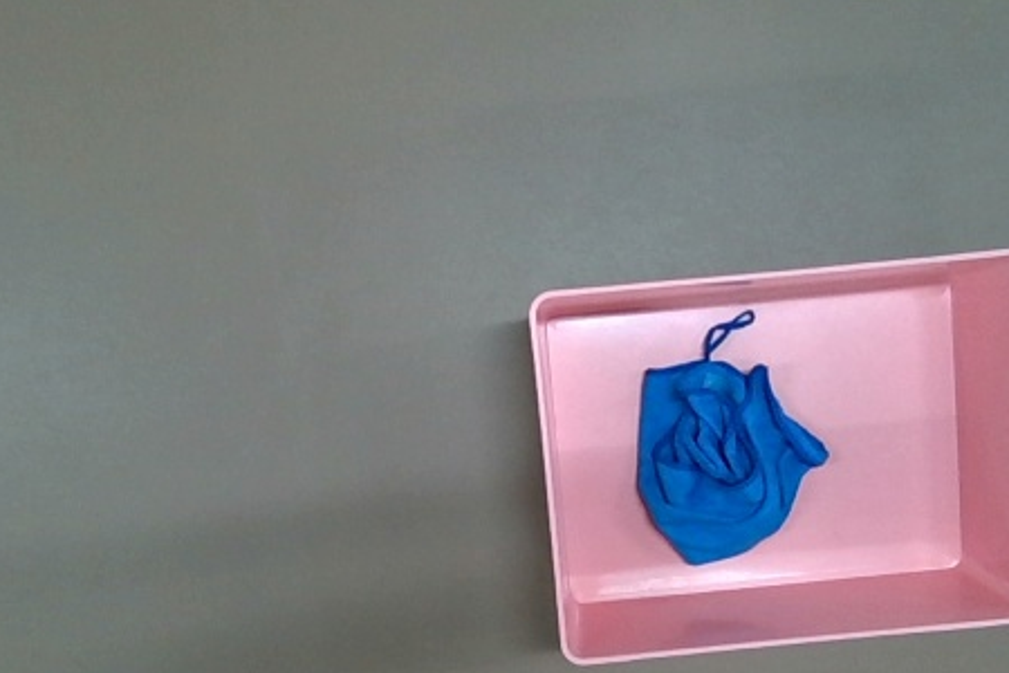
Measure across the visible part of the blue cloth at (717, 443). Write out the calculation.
Real size ≈ 13.9 cm
Opposite edges: (675, 366), (767, 535)
Size in the image = sqrt((767 - 675)^2 + (535 - 366)^2) = 192 px
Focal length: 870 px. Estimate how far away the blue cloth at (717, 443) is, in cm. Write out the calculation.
Depth = focal length * real size / size in the image = 870 * 13.9 / 192 = 63.0 cm
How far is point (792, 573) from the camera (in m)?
0.659
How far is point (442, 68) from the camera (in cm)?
61.7
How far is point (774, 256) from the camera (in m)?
0.632
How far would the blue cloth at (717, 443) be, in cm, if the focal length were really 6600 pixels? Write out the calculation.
Depth = focal length * real size / size in the image = 6600 * 13.9 / 192 = 477.8 cm
